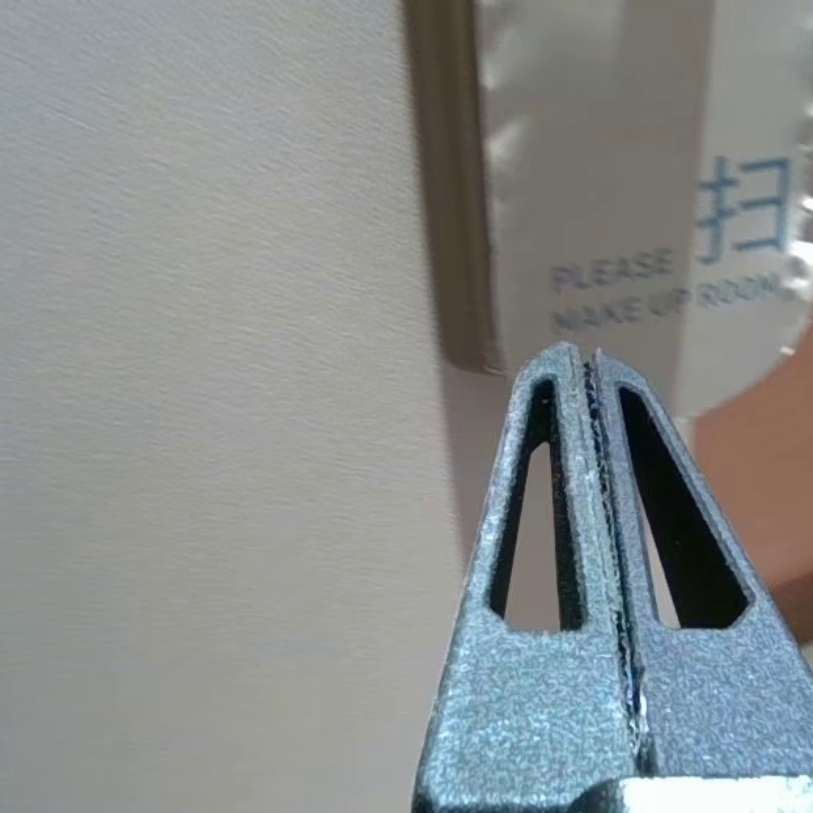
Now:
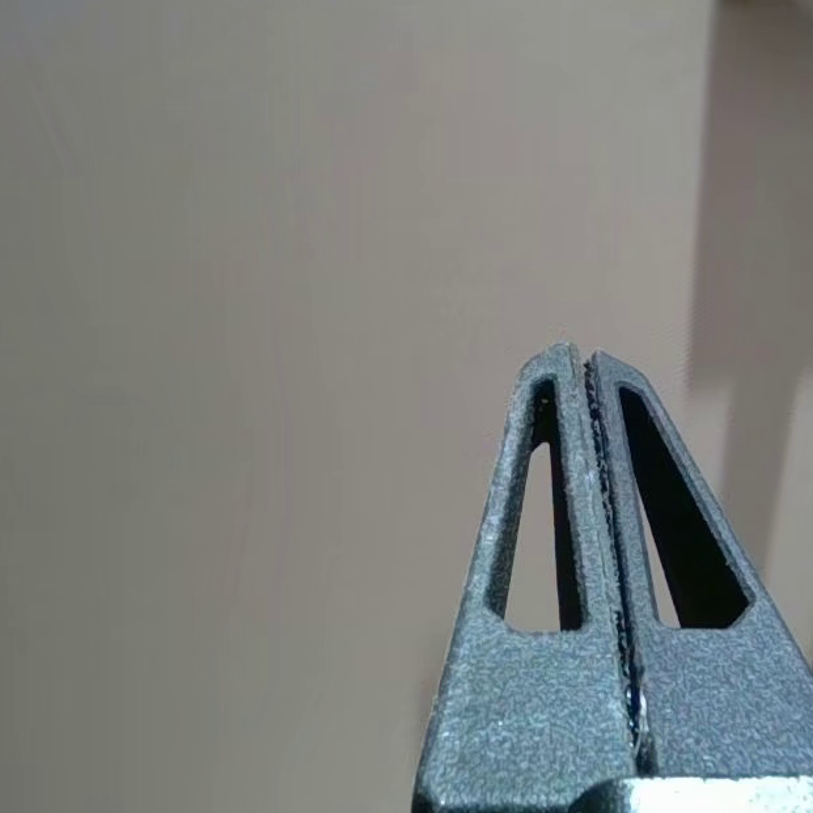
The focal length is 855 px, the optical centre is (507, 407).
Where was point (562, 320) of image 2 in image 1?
[323, 731]
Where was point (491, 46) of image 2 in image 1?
[162, 494]
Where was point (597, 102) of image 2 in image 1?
[313, 511]
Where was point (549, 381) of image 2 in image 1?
on the gripper
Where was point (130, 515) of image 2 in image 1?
out of view
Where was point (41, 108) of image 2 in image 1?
out of view
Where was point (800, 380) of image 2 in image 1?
hidden
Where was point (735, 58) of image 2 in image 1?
[465, 422]
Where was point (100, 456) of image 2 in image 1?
out of view
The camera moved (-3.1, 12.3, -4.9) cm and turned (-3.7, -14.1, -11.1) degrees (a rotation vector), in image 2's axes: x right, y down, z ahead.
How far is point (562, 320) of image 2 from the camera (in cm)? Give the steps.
Match in image 1: (323, 731)
Lens distortion: small
Without the rotation = (323, 731) rotated by (3.7, 14.1, 11.1) degrees = (486, 642)
Shift in y = 642 - 320 = 322 px
Pixels from centre = 642 - 407 = 235 px
Depth = (focal length * move down - pixels from centre * move ahead) / shift = (855 * 12.3 - 235 * (-4.9)) / 322 = (10516.5 - (-1151.5)) / 322 = 11668 / 322 = 36.2 cm
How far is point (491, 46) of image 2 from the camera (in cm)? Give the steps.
Match in image 1: (162, 494)
Lens distortion: small
Without the rotation = (162, 494) rotated by (3.7, 14.1, 11.1) degrees = (384, 391)
Shift in y = 391 - 46 = 345 px
Pixels from centre = 391 - 407 = -16 px
Depth = (focal length * move down - pixels from centre * move ahead) / shift = (855 * 12.3 - (-16) * (-4.9)) / 345 = (10516.5 - 78.4) / 345 = 10438.1 / 345 = 30.3 cm
